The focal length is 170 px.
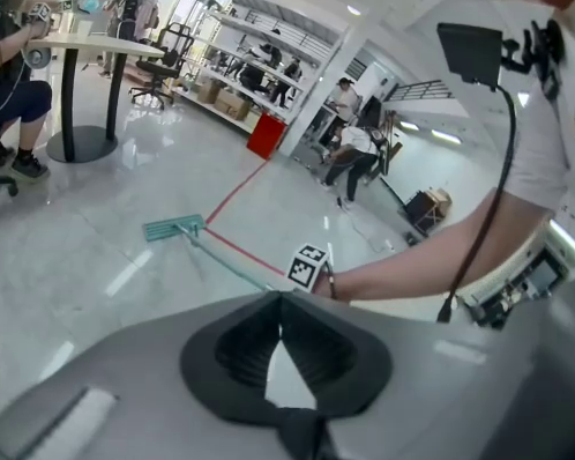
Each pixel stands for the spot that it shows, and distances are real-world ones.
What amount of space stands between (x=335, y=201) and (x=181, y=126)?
198.5cm

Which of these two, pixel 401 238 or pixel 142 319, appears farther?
pixel 401 238

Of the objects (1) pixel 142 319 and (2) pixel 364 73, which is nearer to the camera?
(1) pixel 142 319

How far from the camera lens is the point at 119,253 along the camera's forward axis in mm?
549

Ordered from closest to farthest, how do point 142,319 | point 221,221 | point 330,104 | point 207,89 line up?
1. point 142,319
2. point 221,221
3. point 207,89
4. point 330,104

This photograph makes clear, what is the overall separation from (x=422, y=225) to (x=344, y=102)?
2710 millimetres

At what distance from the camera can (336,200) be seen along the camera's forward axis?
2.25m

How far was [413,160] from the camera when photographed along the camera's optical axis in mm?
3800

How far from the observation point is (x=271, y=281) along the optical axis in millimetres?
941

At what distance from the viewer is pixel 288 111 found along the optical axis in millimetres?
1845

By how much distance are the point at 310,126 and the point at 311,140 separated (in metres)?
0.21

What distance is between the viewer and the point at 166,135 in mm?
1186

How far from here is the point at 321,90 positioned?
1760 mm

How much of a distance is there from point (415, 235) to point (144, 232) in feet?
12.91

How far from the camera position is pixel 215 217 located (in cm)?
98.5

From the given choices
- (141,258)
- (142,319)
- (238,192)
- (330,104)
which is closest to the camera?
(142,319)

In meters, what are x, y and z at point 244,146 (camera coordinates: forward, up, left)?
(1.817, 0.959, 0.492)

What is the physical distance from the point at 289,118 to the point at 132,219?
185.9 centimetres

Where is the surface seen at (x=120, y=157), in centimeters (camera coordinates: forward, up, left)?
(79.0, 44.8, 108.2)

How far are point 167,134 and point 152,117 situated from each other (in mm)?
397

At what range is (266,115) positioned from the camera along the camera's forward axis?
4.944ft

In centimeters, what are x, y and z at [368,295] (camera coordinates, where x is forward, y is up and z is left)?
(31.8, -12.8, -15.8)

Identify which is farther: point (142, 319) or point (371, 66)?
point (371, 66)
